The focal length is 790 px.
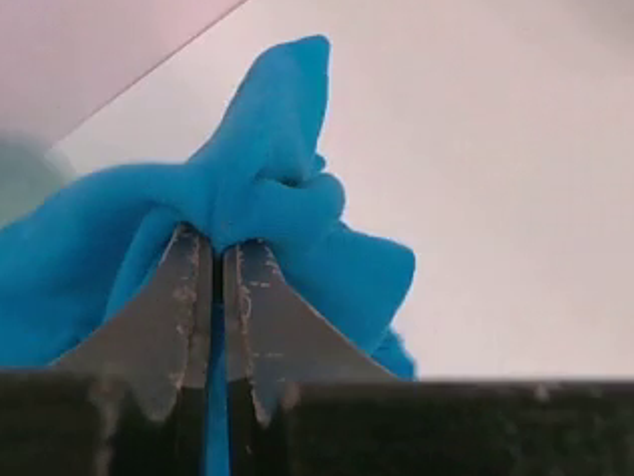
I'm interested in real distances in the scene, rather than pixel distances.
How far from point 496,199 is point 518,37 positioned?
11.7 centimetres

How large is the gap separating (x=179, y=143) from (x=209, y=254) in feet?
1.54

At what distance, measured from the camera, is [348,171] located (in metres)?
0.55

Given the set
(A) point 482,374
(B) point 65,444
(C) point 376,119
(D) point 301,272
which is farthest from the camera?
(C) point 376,119

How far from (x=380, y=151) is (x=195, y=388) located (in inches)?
18.83

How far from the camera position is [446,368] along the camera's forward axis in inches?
19.77

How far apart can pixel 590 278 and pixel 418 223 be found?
0.11 meters

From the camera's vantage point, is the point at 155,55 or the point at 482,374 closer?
the point at 482,374

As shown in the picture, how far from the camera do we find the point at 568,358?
489 millimetres

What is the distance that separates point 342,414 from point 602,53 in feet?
1.78

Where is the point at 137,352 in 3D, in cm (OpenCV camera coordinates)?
(-2.0, 1.2, 8.6)

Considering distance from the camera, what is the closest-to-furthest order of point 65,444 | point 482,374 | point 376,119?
1. point 65,444
2. point 482,374
3. point 376,119

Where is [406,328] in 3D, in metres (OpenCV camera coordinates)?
(0.055, 0.056, 0.513)

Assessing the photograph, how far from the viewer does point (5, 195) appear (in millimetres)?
538

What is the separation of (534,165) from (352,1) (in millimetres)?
181

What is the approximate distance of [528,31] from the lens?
1.779 feet

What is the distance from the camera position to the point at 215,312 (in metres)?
0.10

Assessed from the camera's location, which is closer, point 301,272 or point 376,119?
point 301,272

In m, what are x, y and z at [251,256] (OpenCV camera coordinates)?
(-0.010, 0.003, 0.123)

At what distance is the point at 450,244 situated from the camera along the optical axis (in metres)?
0.52

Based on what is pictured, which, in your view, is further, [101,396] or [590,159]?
[590,159]

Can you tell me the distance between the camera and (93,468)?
36 millimetres

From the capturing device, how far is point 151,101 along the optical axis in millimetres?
595
